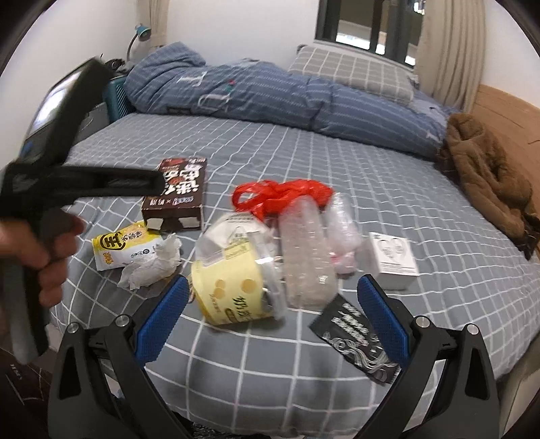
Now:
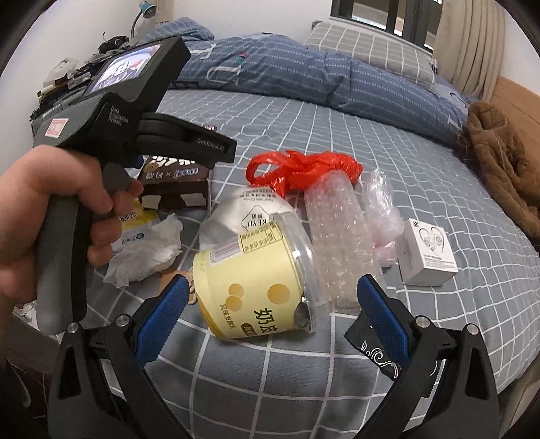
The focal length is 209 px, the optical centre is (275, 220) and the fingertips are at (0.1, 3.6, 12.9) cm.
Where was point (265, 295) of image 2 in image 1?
[239, 287]
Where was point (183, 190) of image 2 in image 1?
[180, 215]
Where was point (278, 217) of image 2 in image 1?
[250, 235]
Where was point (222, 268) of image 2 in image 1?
[211, 270]
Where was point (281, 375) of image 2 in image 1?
[258, 356]
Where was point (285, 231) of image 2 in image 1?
[254, 245]
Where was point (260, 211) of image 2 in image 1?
[242, 231]
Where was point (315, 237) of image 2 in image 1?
[284, 249]
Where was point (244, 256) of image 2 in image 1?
[226, 261]
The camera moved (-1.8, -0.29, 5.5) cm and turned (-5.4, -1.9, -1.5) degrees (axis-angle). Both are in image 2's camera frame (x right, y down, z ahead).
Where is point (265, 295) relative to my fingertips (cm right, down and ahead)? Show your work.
Same point in image 1: (239, 287)
Lens distortion: small
Corrected for the turn = (239, 287) rotated by (5.4, 1.9, 1.5) degrees = (245, 265)
Parallax in y = 265 - 295 = -30 px
Pixels from centre = 265 - 220 = 45 px
Depth = (focal length * move down - pixels from centre * move ahead) / parallax = (209 * (-0.29) - 45 * 5.5) / (-30) = (-60.61 - 247.5) / (-30) = -308.11 / (-30) = 10.3 cm
Right of the camera ~ -0.5 cm
Down from the camera ~ 3.9 cm
From the fingertips = (right, down, depth) - fingertips = (-0.5, 3.9, 10.3) - (0.1, 3.6, 12.9) = (-0.6, 0.3, -2.6) cm
Would closing now pinch that exact spot? maybe
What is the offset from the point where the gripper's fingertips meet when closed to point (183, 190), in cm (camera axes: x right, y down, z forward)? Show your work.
Same point in image 1: (180, 215)
Lens distortion: small
Corrected for the turn = (180, 215) rotated by (5.4, 1.9, 1.5) degrees = (188, 193)
Parallax in x = 188 - 183 = 5 px, too small to triangulate
Estimated depth ~ 21.5 cm
Right of the camera ~ -10.3 cm
Down from the camera ~ -3.3 cm
From the fingertips = (right, down, depth) - fingertips = (-10.3, -3.3, 21.5) - (0.1, 3.6, 12.9) = (-10.4, -6.9, 8.6) cm
Would closing now pinch that exact spot? no
